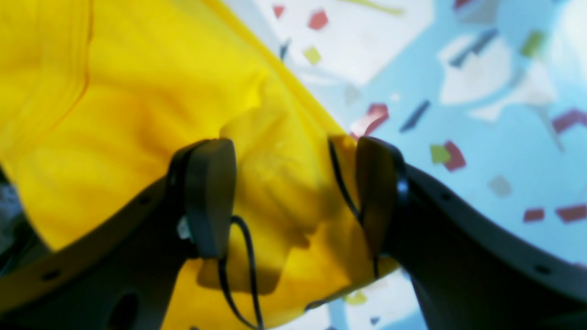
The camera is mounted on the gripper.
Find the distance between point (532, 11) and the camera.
3.4 inches.

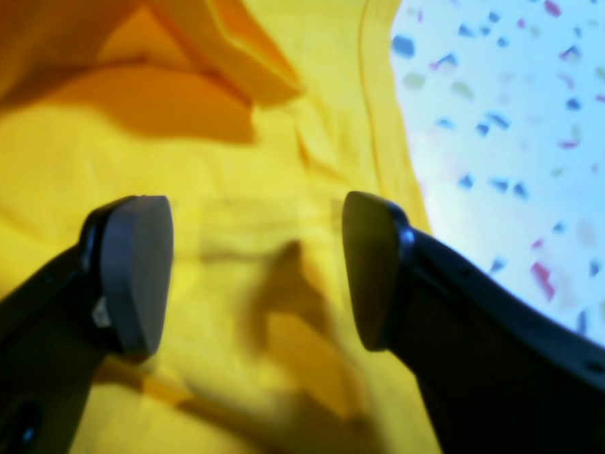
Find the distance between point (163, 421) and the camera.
4.0 inches.

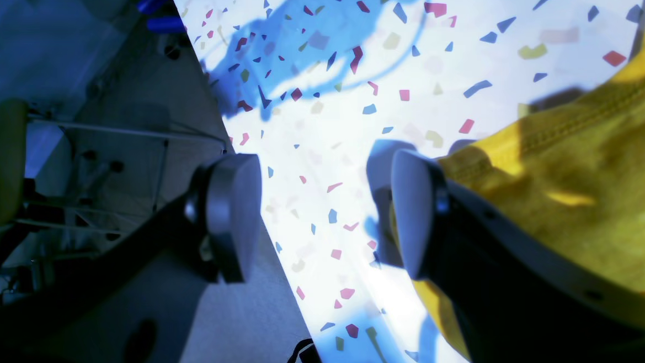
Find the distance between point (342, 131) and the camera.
9.7 inches.

